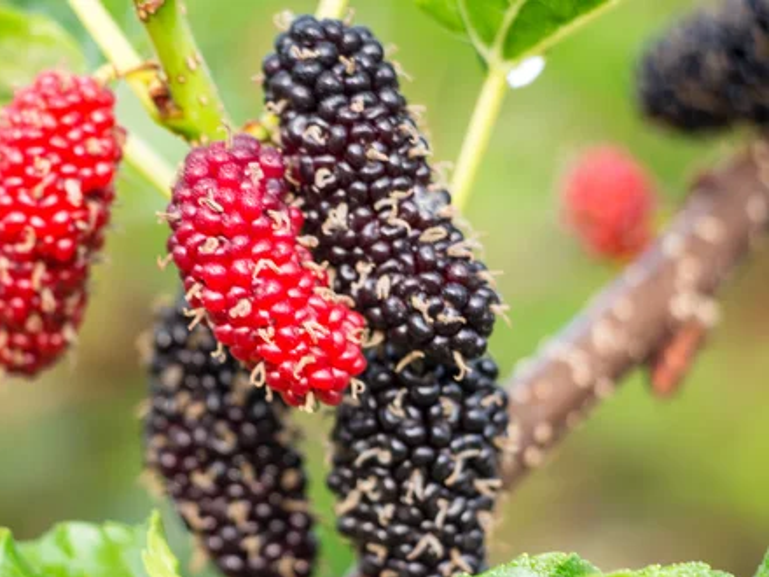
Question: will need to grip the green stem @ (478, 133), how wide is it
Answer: 0.2 cm

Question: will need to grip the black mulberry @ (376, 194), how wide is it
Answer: 1.1 cm

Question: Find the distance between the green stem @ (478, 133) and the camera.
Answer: 16.1 cm

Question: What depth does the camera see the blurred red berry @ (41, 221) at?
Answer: 14.8 cm

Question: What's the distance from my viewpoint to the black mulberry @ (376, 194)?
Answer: 14.0 cm

